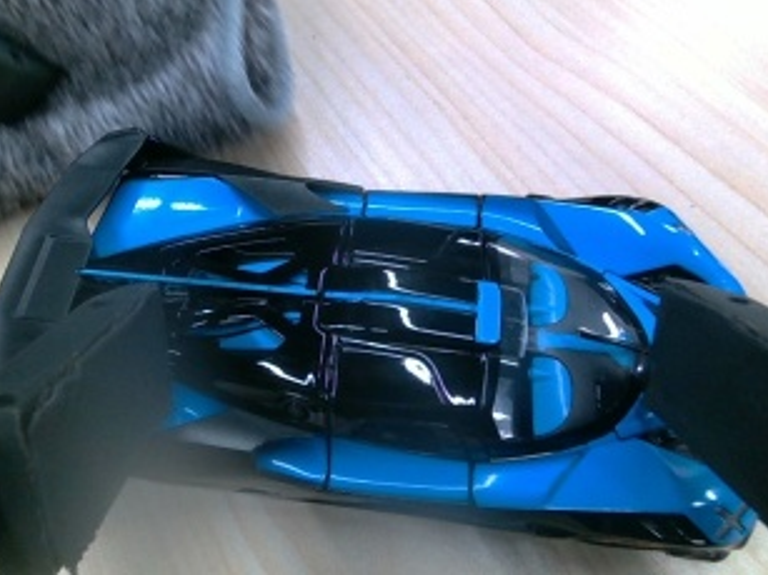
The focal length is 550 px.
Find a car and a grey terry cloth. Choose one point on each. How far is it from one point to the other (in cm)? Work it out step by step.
Car: pixel (411, 331), depth ≈ 9.2 cm
Grey terry cloth: pixel (163, 43), depth ≈ 12.9 cm
Gap across the image ≈ 8.5 cm
Depth gap = 12.9 - 9.2 = 3.7 cm
Straight-line distance = √(gap across the image² + depth gap²) = √(8.5² + 3.7²) = 9.3 cm
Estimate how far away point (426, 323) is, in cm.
9.2
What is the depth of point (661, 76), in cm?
16.2
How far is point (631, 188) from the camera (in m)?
0.14
